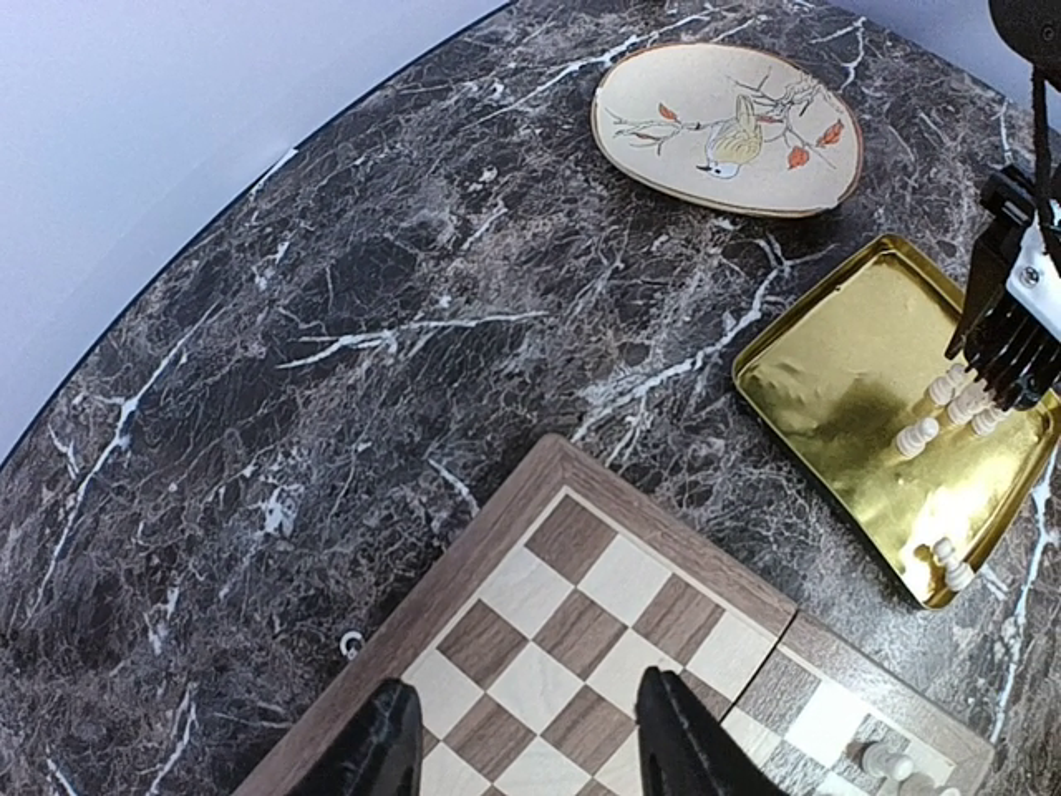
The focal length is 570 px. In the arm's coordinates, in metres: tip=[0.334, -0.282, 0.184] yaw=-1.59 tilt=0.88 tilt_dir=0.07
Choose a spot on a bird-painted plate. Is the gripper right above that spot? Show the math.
Bird-painted plate: pixel (726, 128)
Going straight down, the gripper lands at: (565, 676)
Gap right in the image ≈ 0.136 m
Gap up in the image ≈ 0.337 m
Image right, in the arm's axes = (cos(yaw), sin(yaw)) = (cos(-1.59), sin(-1.59)) = (-0.019, -1.000)
Image up, in the arm's axes = (-sin(yaw), cos(yaw)) = (1.000, -0.019)
Move = gap right × image right + gap up × image up = 0.136 × (-0.019, -1.000) + 0.337 × (1.000, -0.019) = (0.334, -0.142) m
Target = tip + move = (0.334, -0.282) + (0.334, -0.142) = (0.668, -0.424) m
Distance to move = √(0.334² + (-0.142)²) = 0.363 m
Lined up (within 0.02 m)? 0.363 ≥ 0.02, so no
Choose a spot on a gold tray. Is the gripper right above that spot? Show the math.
Gold tray: pixel (838, 373)
Going straight down, the gripper lands at: (565, 676)
Gap right in the image ≈ 0.159 m
Gap up in the image ≈ 0.142 m
Image right, in the arm's axes = (cos(yaw), sin(yaw)) = (cos(-1.59), sin(-1.59)) = (-0.019, -1.000)
Image up, in the arm's axes = (-sin(yaw), cos(yaw)) = (1.000, -0.019)
Move = gap right × image right + gap up × image up = 0.159 × (-0.019, -1.000) + 0.142 × (1.000, -0.019) = (0.139, -0.162) m
Target = tip + move = (0.334, -0.282) + (0.139, -0.162) = (0.473, -0.444) m
Distance to move = √(0.139² + (-0.162)²) = 0.213 m
Lined up (within 0.02 m)? 0.213 ≥ 0.02, so no
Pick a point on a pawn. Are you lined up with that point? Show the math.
Pawn: pixel (882, 762)
Going straight down, the gripper lands at: (565, 676)
Gap right in the image ≈ 0.136 m
Gap up in the image ≈ -0.056 m
Image right, in the arm's axes = (cos(yaw), sin(yaw)) = (cos(-1.59), sin(-1.59)) = (-0.019, -1.000)
Image up, in the arm's axes = (-sin(yaw), cos(yaw)) = (1.000, -0.019)
Move = gap right × image right + gap up × image up = 0.136 × (-0.019, -1.000) + (-0.056) × (1.000, -0.019) = (-0.059, -0.135) m
Target = tip + move = (0.334, -0.282) + (-0.059, -0.135) = (0.275, -0.417) m
Distance to move = √((-0.059)² + (-0.135)²) = 0.147 m
Lined up (within 0.02 m)? 0.147 ≥ 0.02, so no
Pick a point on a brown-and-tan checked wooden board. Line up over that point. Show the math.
Brown-and-tan checked wooden board: pixel (572, 587)
Going straight down, the gripper lands at: (565, 676)
Gap right in the image ≈ 0.004 m
Gap up in the image ≈ 0.038 m
Image right, in the arm's axes = (cos(yaw), sin(yaw)) = (cos(-1.59), sin(-1.59)) = (-0.019, -1.000)
Image up, in the arm's axes = (-sin(yaw), cos(yaw)) = (1.000, -0.019)
Move = gap right × image right + gap up × image up = 0.004 × (-0.019, -1.000) + 0.038 × (1.000, -0.019) = (0.038, -0.005) m
Target = tip + move = (0.334, -0.282) + (0.038, -0.005) = (0.372, -0.287) m
Distance to move = √(0.038² + (-0.005)²) = 0.038 m
Lined up before moving (within 0.02 m)? 0.038 ≥ 0.02, so no
